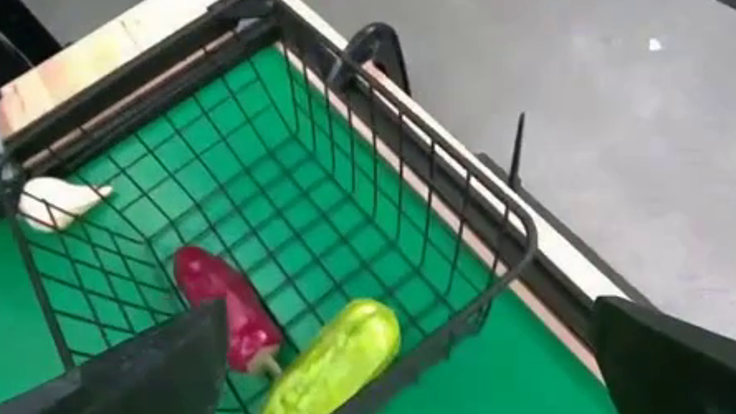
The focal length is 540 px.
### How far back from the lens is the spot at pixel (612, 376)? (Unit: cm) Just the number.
9.8

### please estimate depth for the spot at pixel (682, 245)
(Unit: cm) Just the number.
116.5

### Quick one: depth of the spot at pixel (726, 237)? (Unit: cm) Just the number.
115.4

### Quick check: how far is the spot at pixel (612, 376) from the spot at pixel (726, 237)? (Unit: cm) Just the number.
128.5

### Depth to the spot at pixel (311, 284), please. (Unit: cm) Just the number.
40.6

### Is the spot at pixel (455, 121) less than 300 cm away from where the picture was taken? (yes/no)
Yes.

